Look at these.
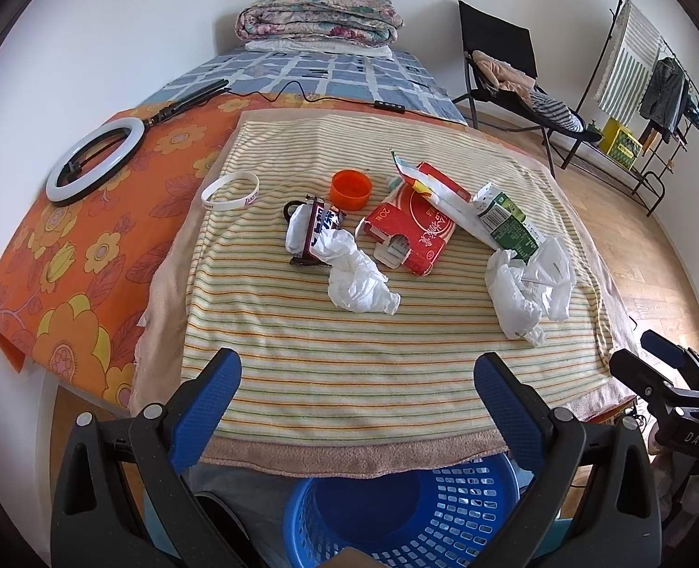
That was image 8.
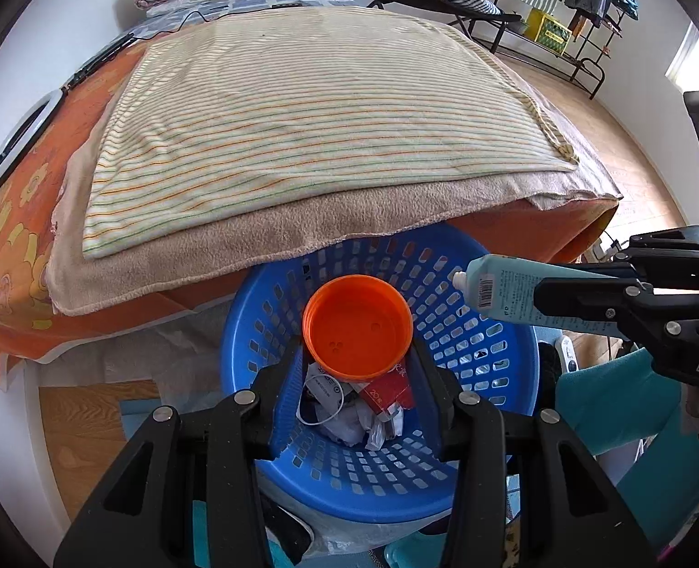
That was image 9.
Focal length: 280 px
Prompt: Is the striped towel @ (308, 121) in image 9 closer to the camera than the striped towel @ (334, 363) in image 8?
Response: Yes

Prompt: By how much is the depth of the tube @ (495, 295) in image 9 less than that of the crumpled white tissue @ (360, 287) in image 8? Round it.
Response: 4 inches

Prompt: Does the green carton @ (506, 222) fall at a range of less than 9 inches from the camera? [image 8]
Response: No

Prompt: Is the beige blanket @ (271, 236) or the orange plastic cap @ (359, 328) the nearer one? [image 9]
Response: The orange plastic cap

